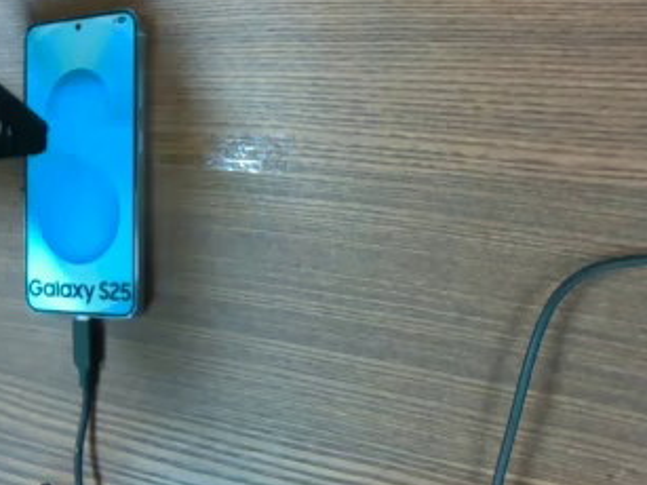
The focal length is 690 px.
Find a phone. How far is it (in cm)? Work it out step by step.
Location: (85, 49)
Edge pixels: (83, 18), (86, 313)
Span in pixels = sqrt((86 - 83)^2 + (313 - 18)^2) = 295 px
Real span ≈ 14.2 cm
Distance from the camera = focal length * real span / span in pixels = 690 * 14.2 / 295 = 33.2 cm
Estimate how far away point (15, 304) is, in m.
0.360
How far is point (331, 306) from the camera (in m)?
0.298
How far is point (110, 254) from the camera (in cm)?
32.5
